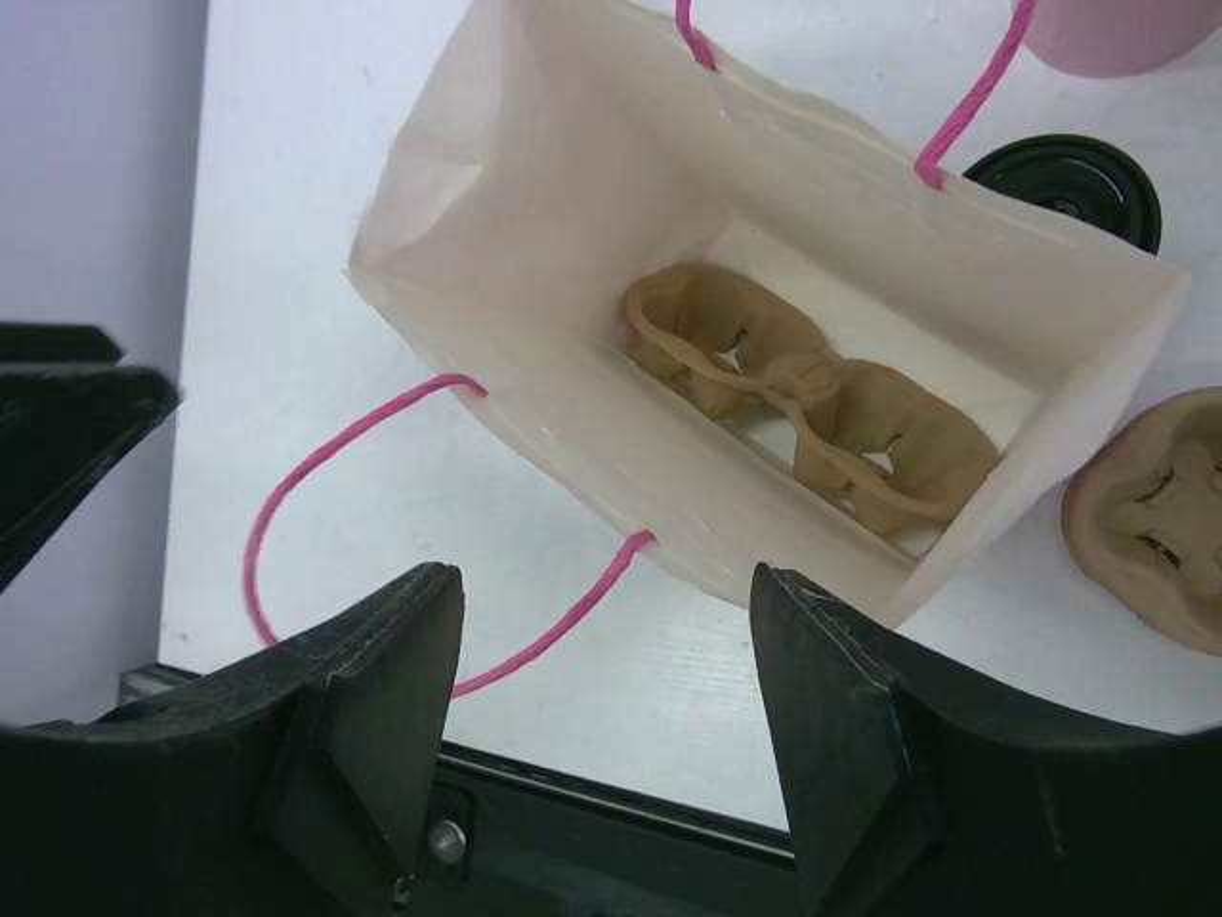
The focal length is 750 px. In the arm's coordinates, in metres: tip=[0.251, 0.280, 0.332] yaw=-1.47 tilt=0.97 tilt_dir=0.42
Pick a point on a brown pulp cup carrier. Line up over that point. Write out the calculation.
Brown pulp cup carrier: at (812, 392)
Where the gripper would land: (807, 508)
Offset right in the image ≈ 0.001 m
Offset up in the image ≈ 0.060 m
Image right, in the arm's axes = (cos(yaw), sin(yaw)) = (cos(-1.47), sin(-1.47)) = (0.101, -0.995)
Image up, in the arm's axes = (-sin(yaw), cos(yaw)) = (0.995, 0.101)
Move = offset right × image right + offset up × image up = 0.001 × (0.101, -0.995) + 0.060 × (0.995, 0.101) = (0.060, 0.005) m
New position = tip + move = (0.251, 0.280) + (0.060, 0.005) = (0.311, 0.285) m
Length of the move = √(0.060² + 0.005²) = 0.060 m
Lined up already (within 0.02 m)? 0.060 ≥ 0.02, so no
